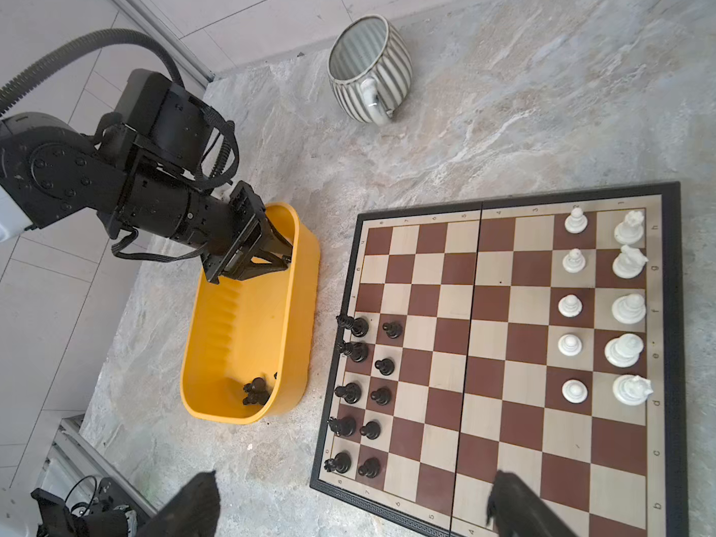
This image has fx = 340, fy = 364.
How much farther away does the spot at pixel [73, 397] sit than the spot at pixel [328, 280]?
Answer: approx. 21.7 cm
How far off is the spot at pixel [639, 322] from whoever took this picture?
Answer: approx. 25.8 cm
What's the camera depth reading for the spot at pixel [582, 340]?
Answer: approx. 27.0 cm
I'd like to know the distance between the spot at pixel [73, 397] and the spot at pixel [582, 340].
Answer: approx. 85.5 cm
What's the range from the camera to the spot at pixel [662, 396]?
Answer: approx. 23.7 cm
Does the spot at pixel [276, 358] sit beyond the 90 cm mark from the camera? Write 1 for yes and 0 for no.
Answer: 0
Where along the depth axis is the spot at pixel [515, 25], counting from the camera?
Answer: approx. 42.3 cm
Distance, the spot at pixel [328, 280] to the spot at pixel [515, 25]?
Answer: approx. 35.4 cm
